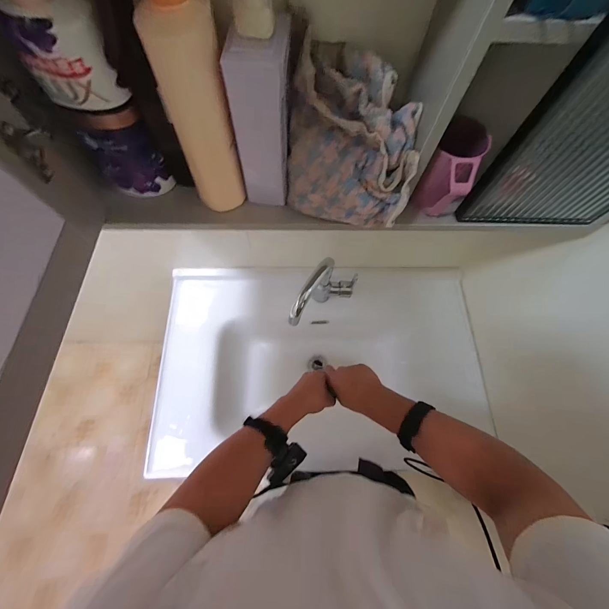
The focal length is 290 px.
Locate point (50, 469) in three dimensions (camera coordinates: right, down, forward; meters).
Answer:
(-1.157, 0.751, 1.342)

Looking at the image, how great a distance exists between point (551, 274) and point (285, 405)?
1.813 feet

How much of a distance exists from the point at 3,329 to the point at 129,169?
0.755 ft

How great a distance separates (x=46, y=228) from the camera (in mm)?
316

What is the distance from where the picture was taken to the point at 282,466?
470mm

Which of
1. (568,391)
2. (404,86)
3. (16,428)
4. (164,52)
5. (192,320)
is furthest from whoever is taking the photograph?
(192,320)

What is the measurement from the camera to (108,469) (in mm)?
1392

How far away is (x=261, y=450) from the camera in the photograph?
0.442 metres

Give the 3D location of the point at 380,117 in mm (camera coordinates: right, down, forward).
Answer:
(83, -205, 324)

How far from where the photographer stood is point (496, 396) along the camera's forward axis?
694mm

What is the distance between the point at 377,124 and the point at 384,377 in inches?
24.45

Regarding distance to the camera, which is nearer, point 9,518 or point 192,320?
point 192,320

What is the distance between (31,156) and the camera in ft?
0.957

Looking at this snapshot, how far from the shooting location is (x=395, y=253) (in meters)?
0.929

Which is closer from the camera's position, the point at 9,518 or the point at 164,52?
the point at 164,52

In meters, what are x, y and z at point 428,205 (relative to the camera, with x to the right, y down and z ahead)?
(0.173, -0.138, 0.411)

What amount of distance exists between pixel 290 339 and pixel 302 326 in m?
0.056

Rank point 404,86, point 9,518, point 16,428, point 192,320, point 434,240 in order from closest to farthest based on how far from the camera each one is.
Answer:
point 16,428 < point 404,86 < point 192,320 < point 434,240 < point 9,518

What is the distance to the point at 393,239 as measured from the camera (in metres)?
0.918

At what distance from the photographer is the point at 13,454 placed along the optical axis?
0.293 meters

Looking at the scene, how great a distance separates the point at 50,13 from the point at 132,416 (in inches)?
62.38

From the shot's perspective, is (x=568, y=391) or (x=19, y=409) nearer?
(x=19, y=409)

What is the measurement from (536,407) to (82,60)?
0.840m
